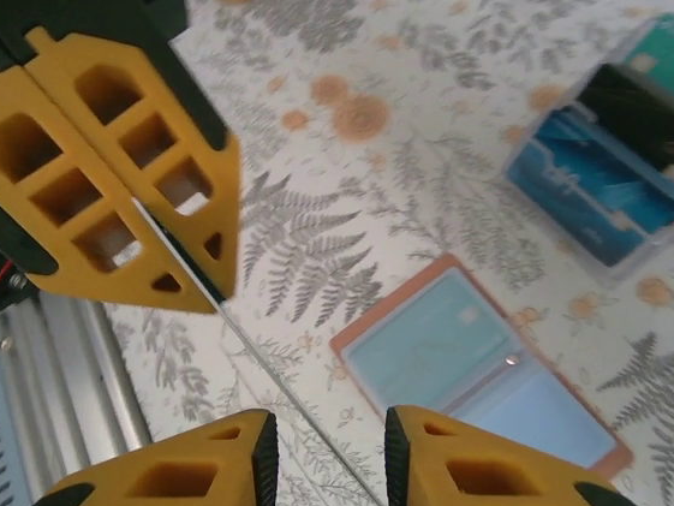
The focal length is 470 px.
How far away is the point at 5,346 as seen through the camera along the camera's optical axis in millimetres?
380

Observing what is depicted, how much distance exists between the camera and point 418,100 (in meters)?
0.379

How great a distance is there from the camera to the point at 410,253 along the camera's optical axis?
33.6cm

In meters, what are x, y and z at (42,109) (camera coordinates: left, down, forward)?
(0.055, -0.026, 0.086)

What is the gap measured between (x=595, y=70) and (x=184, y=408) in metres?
0.348

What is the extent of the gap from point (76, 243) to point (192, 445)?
0.159 feet

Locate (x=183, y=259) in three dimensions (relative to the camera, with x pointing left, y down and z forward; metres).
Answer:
(0.033, 0.001, 0.102)

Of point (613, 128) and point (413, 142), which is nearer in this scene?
point (613, 128)

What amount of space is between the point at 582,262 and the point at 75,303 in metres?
0.381

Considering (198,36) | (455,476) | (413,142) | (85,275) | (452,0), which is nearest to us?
(455,476)

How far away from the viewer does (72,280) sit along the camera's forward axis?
9.4cm

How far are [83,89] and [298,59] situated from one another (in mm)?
360

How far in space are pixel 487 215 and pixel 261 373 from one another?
0.192 m

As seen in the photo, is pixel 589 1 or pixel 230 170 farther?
pixel 589 1

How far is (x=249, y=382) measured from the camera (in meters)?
0.327

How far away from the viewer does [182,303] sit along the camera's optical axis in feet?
0.345

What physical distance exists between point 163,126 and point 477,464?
0.088 metres

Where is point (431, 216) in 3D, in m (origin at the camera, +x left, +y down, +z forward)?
(-0.068, -0.026, 0.341)

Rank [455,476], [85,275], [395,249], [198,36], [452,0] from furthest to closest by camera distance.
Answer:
[198,36], [452,0], [395,249], [85,275], [455,476]

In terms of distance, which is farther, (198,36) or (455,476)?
(198,36)

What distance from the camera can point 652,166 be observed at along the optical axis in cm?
27.8

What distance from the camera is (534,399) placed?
277 millimetres

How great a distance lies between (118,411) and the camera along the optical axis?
339 millimetres
